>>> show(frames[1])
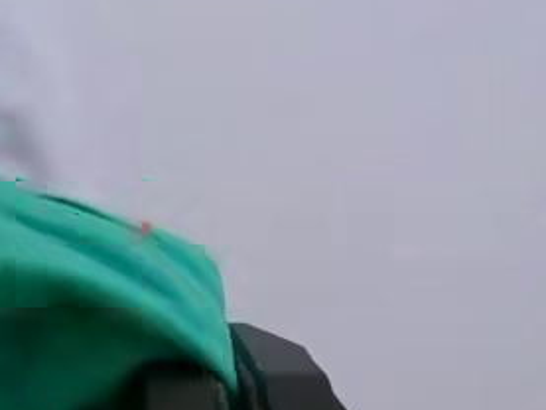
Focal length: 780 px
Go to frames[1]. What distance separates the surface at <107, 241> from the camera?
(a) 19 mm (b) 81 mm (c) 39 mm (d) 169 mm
(b)
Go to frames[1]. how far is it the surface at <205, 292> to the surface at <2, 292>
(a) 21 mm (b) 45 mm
(a)
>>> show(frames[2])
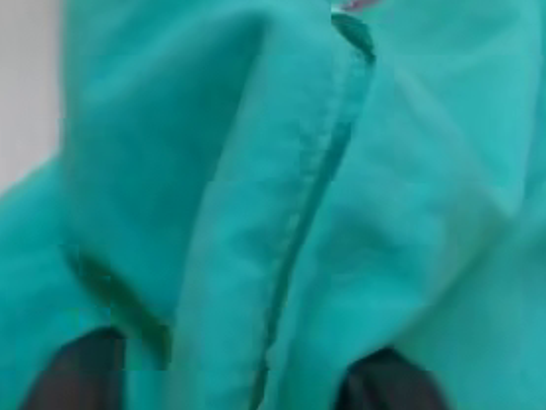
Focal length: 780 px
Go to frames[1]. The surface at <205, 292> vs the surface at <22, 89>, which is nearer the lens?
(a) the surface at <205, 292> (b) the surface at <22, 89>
(a)
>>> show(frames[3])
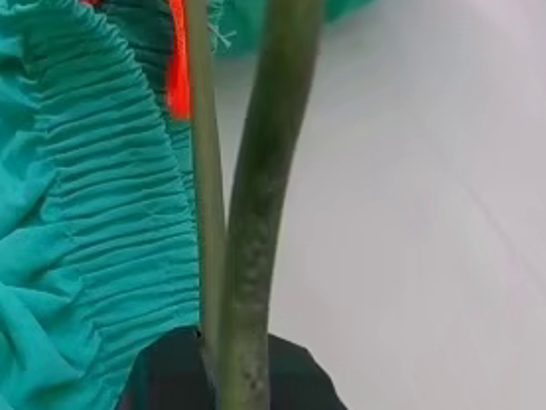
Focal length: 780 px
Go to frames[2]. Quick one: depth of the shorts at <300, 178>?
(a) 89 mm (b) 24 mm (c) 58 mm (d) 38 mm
(a)
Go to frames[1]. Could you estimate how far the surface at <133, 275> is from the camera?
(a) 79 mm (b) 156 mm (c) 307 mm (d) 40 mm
(a)
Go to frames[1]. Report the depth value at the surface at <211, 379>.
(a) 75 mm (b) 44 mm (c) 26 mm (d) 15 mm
(a)
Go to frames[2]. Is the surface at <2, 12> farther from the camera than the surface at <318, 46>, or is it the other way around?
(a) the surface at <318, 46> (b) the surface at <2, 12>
(b)
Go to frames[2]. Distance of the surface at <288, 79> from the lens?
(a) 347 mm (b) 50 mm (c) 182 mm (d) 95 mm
(d)
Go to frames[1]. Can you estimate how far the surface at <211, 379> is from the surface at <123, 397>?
9 mm
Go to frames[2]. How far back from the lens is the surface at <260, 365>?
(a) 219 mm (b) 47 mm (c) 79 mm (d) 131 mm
(c)
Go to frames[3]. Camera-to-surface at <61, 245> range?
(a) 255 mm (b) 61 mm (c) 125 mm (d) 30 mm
(c)
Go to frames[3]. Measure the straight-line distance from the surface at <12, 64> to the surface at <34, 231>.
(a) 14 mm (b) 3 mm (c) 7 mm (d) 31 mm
(d)
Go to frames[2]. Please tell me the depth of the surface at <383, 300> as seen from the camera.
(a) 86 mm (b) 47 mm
(a)
